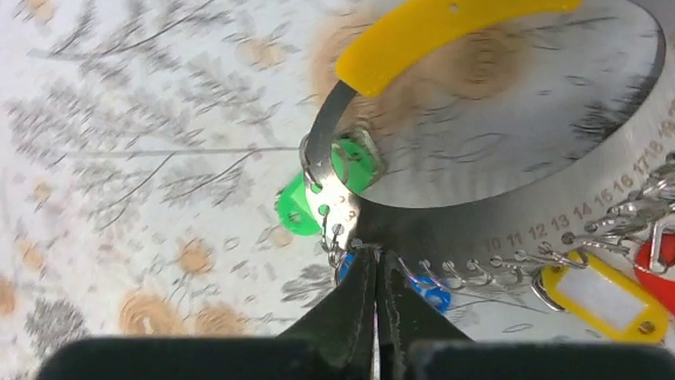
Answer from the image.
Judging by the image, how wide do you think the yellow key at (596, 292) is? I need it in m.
0.022
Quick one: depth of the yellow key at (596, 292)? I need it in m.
0.161
